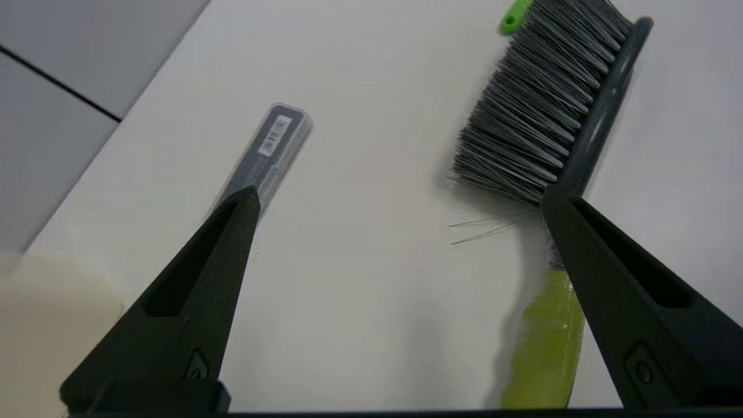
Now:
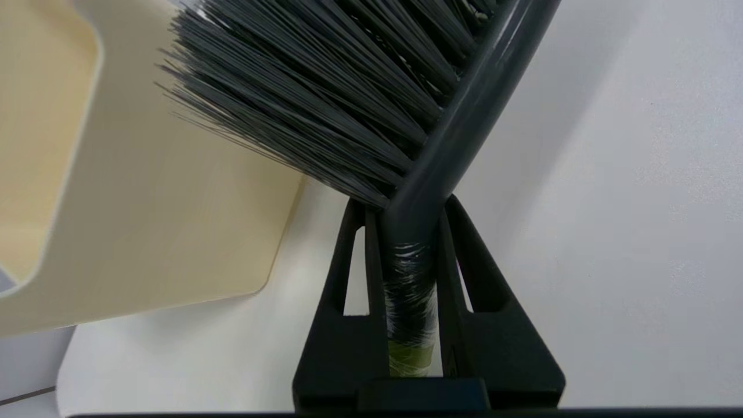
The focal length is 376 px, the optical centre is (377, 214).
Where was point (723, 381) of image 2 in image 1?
out of view
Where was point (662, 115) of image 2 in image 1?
[300, 351]
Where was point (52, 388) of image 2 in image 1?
out of view
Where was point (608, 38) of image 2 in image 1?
[286, 296]
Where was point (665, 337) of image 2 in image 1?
out of view
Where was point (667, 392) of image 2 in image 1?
out of view
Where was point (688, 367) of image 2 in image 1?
out of view
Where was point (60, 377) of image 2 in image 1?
out of view
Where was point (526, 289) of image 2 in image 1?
out of view
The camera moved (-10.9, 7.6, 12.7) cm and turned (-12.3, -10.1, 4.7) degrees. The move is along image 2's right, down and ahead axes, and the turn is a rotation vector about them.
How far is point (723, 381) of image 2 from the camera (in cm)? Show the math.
In image 1: out of view, so can't triangulate
Depth ~ 12.6 cm
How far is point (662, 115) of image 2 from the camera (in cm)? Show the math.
In image 1: (300, 351)
Lens distortion: small
Corrected for the turn = (300, 351) rotated by (12.3, 10.1, -4.7) degrees = (377, 266)
Disparity in x = 377 - 662 = -285 px
Pixels from centre = 377 - 377 = 0 px
Depth = (focal length * move right - pixels from centre * move ahead) / disparity = (376 * (-10.9) - 0 * 12.7) / (-285) = (-4098.4 - 0) / (-285) = -4098.4 / (-285) = 14.4 cm
